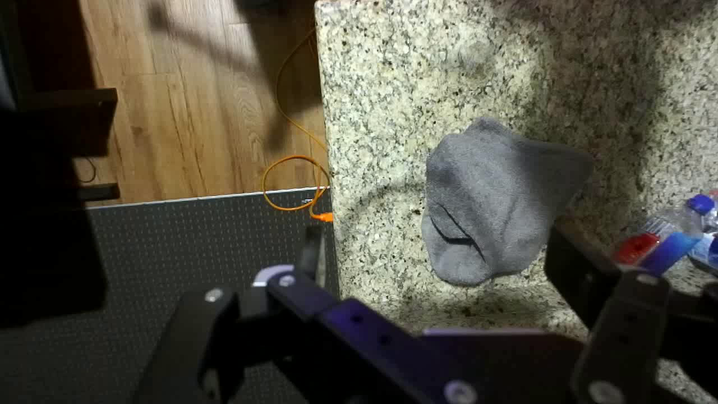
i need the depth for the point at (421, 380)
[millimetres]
The depth is 72 mm.
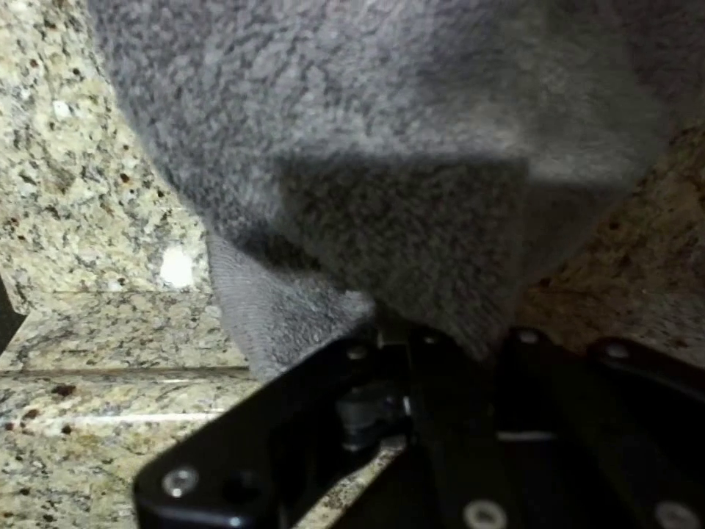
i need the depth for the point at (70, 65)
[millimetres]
The depth is 278 mm.
